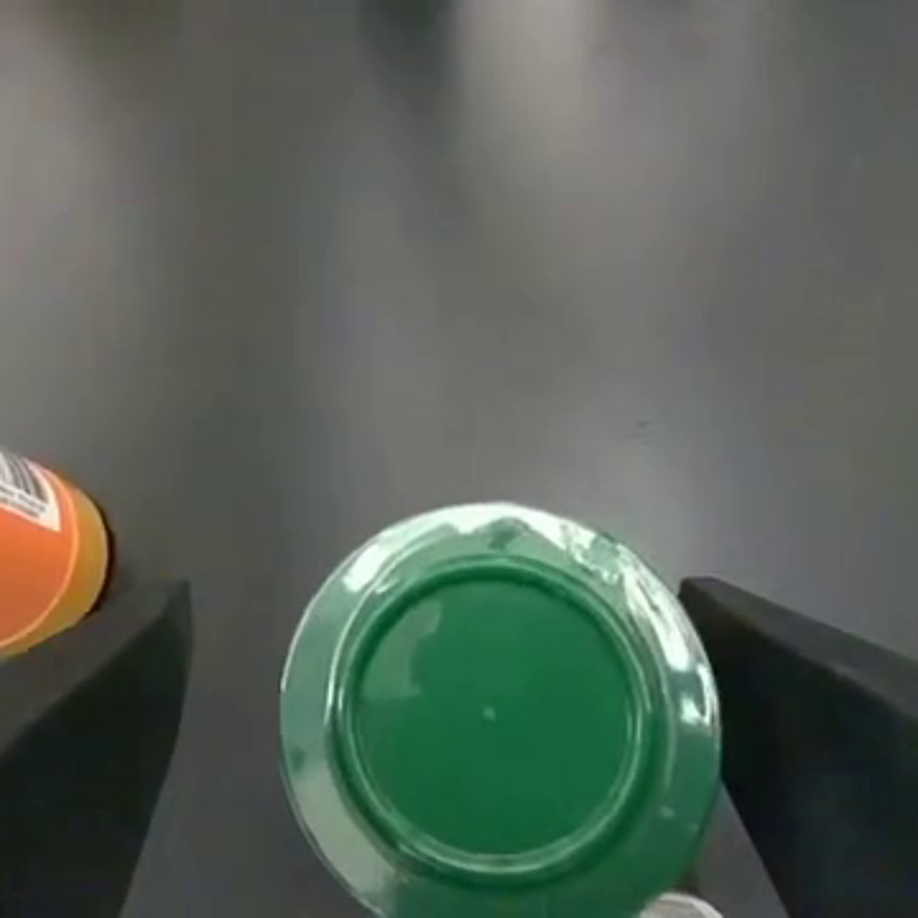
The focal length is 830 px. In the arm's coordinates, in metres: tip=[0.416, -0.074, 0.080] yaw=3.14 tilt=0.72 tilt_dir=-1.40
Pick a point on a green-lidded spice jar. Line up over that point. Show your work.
Green-lidded spice jar: at (498, 707)
Spot straight below the gripper: (438, 610)
Offset right in the picture ≈ 0.007 m
Offset up in the picture ≈ -0.014 m
Picture right, in the arm's axes = (cos(yaw), sin(yaw)) = (cos(3.14), sin(3.14)) = (-1.000, 0.002)
Picture up, in the arm's axes = (-sin(yaw), cos(yaw)) = (-0.002, -1.000)
Move = offset right × picture right + offset up × picture up = 0.007 × (-1.000, 0.002) + (-0.014) × (-0.002, -1.000) = (-0.007, 0.014) m
Target = tip + move = (0.416, -0.074) + (-0.007, 0.014) = (0.409, -0.060) m
Distance to move = √((-0.007)² + 0.014²) = 0.016 m
Lined up before the move (within 0.02 m)? 0.016 < 0.02, so yes
